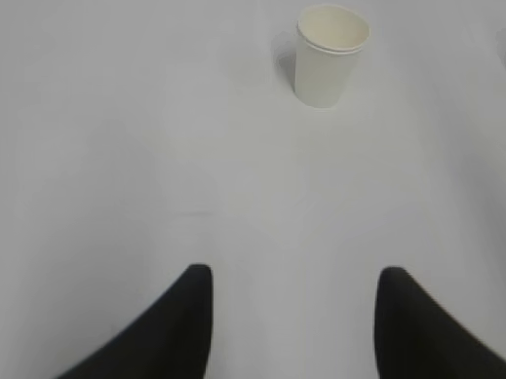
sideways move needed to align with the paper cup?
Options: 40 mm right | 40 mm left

40 mm right

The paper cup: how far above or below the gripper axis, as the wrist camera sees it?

18 mm up

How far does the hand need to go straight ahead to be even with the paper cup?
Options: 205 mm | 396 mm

396 mm

